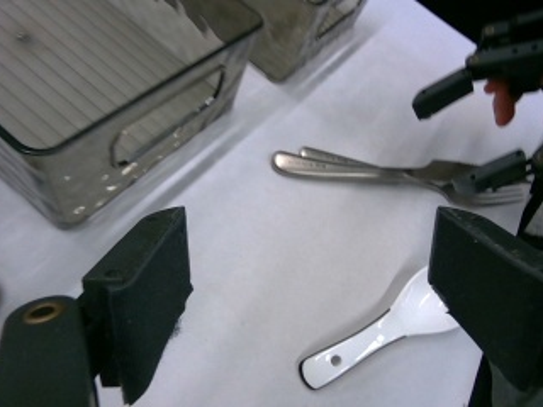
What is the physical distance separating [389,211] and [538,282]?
0.729 ft

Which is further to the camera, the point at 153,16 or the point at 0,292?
the point at 153,16

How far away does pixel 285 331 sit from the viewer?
0.706 ft

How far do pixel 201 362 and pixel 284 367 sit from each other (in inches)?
1.82

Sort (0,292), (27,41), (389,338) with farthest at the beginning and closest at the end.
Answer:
1. (27,41)
2. (389,338)
3. (0,292)

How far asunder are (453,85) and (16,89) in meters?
0.284

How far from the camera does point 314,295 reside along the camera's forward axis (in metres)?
0.231

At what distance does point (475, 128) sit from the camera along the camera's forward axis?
1.216 feet

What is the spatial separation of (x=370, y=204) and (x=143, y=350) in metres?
0.232

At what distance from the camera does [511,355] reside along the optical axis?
7.1 cm

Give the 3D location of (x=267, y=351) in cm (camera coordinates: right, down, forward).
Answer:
(-0.2, 8.4, 20.7)

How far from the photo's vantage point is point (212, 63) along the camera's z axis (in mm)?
199

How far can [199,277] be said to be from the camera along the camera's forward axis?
0.215 meters

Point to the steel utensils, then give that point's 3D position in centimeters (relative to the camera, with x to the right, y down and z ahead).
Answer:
(363, 168), at (7.3, -2.7, 28.6)

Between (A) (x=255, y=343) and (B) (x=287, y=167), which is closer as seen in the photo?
(A) (x=255, y=343)

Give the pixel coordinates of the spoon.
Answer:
(380, 334)

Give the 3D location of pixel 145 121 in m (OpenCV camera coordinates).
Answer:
(-0.068, -0.045, 0.201)

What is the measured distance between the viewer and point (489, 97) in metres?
0.406

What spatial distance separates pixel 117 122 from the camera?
16.4 centimetres
